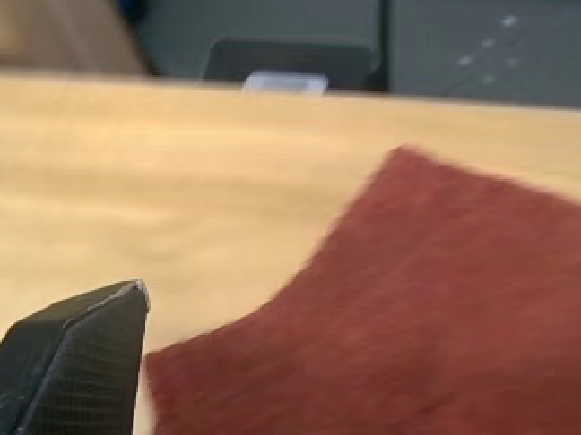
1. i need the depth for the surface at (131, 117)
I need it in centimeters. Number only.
15.3
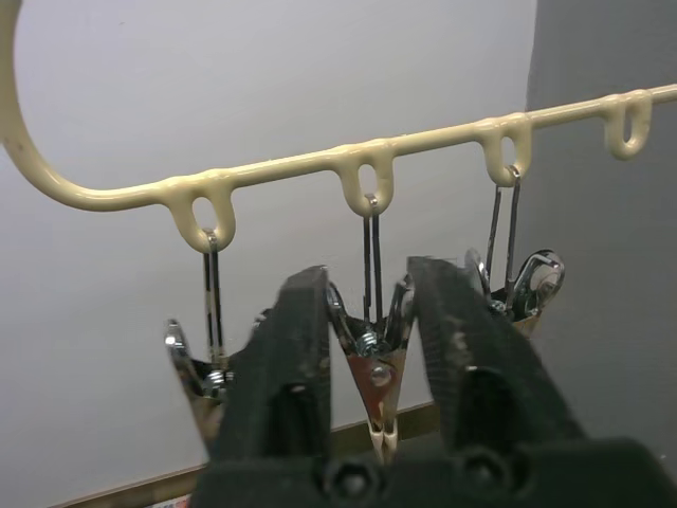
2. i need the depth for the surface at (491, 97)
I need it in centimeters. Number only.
83.0
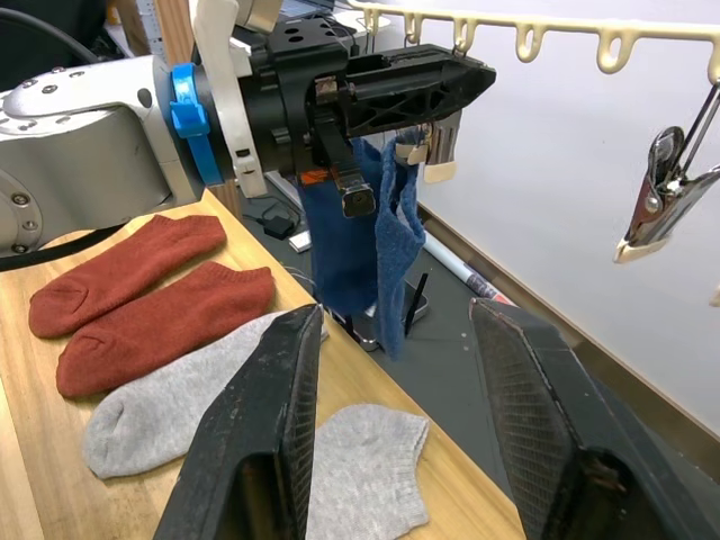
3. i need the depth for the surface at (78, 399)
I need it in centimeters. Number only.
32.4
